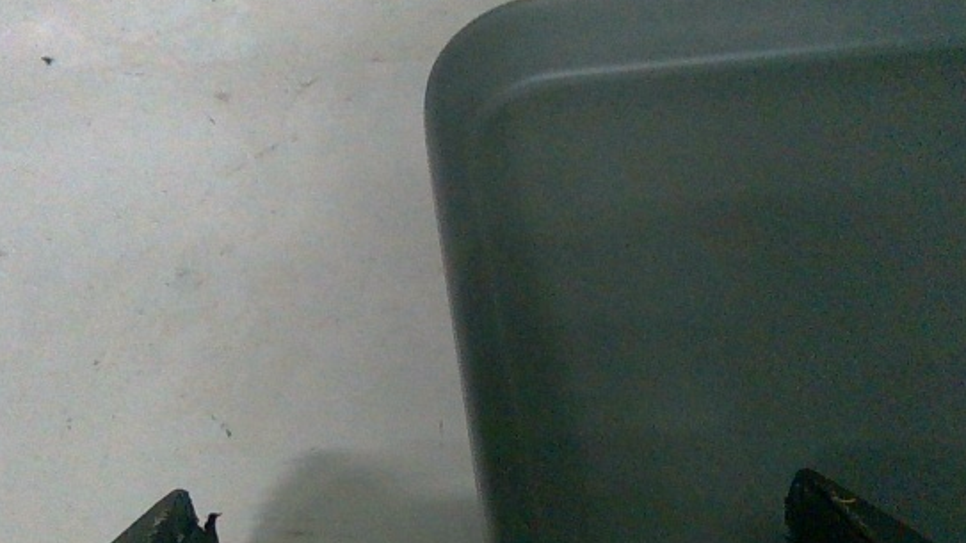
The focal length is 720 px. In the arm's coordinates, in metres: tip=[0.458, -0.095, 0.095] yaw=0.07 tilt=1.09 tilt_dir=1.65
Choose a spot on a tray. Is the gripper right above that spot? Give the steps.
Tray: pixel (732, 259)
Spot straight below the gripper: (483, 527)
Offset right in the picture ≈ 0.051 m
Offset up in the picture ≈ 0.051 m
Picture right, in the arm's axes = (cos(yaw), sin(yaw)) = (cos(0.07), sin(0.07)) = (0.998, 0.070)
Picture up, in the arm's axes = (-sin(yaw), cos(yaw)) = (-0.070, 0.998)
Move = offset right × picture right + offset up × picture up = 0.051 × (0.998, 0.070) + 0.051 × (-0.070, 0.998) = (0.047, 0.054) m
Goal = tip + move = (0.458, -0.095) + (0.047, 0.054) = (0.505, -0.041) m
Length of the move = √(0.047² + 0.054²) = 0.072 m
Lined up (within 0.02 m)? 0.072 ≥ 0.02, so no
